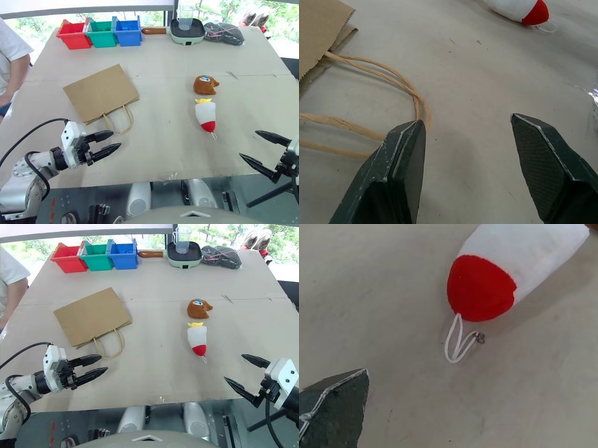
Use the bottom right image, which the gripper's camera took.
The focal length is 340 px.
Question: I need to know if the white toy at pixel (518, 260) is closer than 9 cm to the camera.
Answer: no

Question: Looking at this photo, what's the depth of the surface at (567, 367)? Report lengths in centimetres. Reply in plain English.
Answer: Roughly 20.6 cm.

Question: What's nearer the camera in this picture, the surface at (439, 346) or the surface at (313, 240)? Reply in plain English.
Answer: The surface at (439, 346) is in front.

Question: How far are the white toy at pixel (518, 260) and the surface at (504, 400) from each other? Report lengths in centimetres. Reply in plain English.
Answer: Estimated: 8.8 cm.

